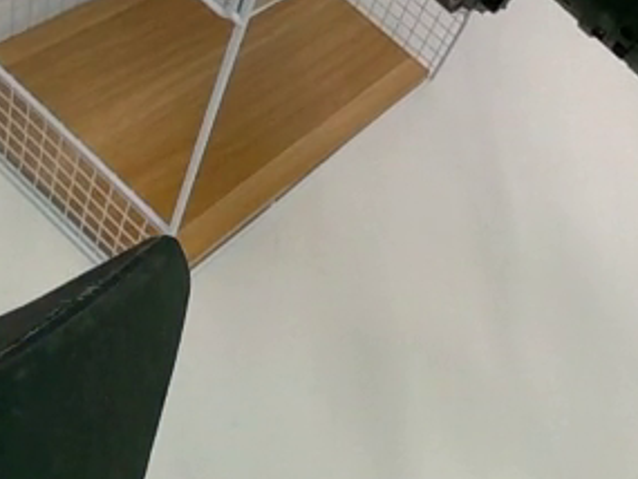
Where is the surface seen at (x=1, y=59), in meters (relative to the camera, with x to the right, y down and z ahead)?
(-0.195, -0.113, 0.568)

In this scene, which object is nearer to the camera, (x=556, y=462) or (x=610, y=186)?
(x=556, y=462)

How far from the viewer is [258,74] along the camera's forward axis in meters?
0.626

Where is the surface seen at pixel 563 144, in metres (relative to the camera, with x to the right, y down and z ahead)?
(0.203, -0.079, 0.702)

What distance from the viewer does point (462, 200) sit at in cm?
63.9

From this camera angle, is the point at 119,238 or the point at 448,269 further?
the point at 448,269

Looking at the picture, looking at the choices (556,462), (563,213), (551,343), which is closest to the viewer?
(556,462)

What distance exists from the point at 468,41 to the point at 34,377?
0.676m

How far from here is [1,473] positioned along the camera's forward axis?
3.85 inches

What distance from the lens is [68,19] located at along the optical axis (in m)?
0.601

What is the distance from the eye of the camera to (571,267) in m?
0.637

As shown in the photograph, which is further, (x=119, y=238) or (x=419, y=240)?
(x=419, y=240)

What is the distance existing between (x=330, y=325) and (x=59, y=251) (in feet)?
0.536

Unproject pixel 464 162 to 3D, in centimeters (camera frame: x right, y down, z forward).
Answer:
(11.2, -5.9, 65.8)

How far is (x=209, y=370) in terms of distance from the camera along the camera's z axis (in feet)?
1.702

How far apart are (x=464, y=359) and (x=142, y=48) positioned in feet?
0.984

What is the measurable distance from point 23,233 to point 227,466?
0.176 m

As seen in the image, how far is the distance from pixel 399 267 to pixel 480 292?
6.0cm

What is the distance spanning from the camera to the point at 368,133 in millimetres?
644

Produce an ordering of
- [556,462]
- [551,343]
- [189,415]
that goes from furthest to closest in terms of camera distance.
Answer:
[551,343]
[556,462]
[189,415]

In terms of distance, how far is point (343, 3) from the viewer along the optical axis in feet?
2.262

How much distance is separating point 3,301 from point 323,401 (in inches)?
7.25

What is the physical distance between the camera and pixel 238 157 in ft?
1.915
